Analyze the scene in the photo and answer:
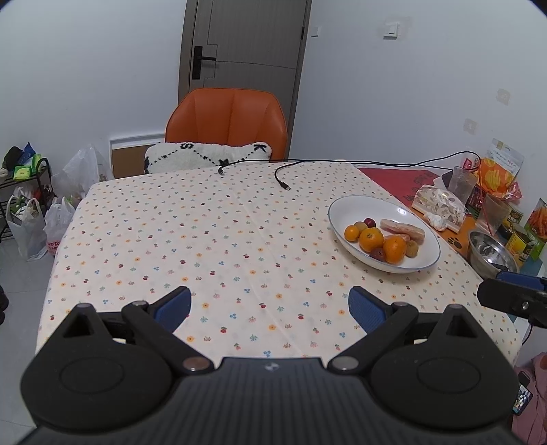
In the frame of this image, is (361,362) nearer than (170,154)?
Yes

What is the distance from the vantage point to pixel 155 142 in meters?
1.47

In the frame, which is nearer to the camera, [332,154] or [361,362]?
[361,362]

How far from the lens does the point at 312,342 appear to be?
25.0 cm

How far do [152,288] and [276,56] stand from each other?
5.867ft

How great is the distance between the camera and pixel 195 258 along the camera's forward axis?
0.34 m

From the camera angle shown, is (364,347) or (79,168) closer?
(364,347)

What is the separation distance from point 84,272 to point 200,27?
1631 mm

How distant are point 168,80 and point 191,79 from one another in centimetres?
15.4

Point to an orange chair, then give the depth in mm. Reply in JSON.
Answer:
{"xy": [227, 123], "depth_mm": 949}

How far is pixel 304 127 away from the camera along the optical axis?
1742 millimetres

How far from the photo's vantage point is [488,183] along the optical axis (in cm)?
61.9

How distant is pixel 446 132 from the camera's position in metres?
0.79

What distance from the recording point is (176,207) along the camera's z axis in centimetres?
43.0

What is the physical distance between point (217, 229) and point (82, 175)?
4.486 feet

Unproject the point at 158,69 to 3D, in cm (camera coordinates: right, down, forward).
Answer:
(-72.2, -101.0, 126.4)

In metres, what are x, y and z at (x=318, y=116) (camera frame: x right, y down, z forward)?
(0.310, -0.749, 1.567)

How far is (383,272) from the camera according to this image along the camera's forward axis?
1.160ft
